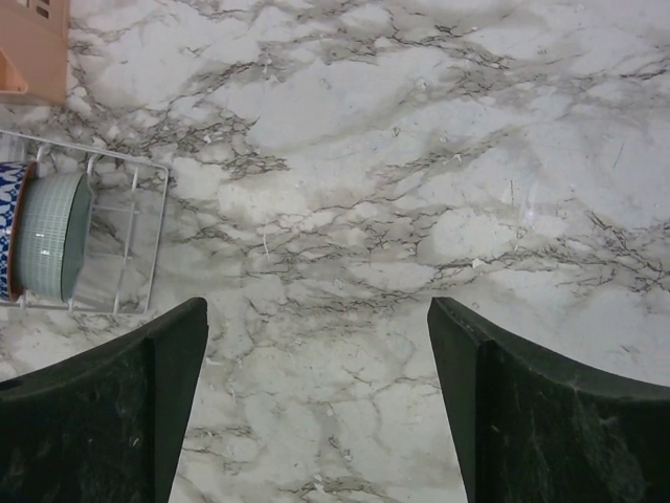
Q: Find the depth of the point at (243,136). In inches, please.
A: 15.6 in.
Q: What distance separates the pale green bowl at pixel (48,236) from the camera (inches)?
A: 11.8 in.
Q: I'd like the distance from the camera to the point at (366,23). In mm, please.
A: 361 mm.
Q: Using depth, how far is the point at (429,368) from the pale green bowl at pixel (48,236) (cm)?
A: 32.3 cm.
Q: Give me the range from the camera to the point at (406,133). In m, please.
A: 0.358 m.
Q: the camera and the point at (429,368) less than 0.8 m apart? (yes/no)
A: Yes.
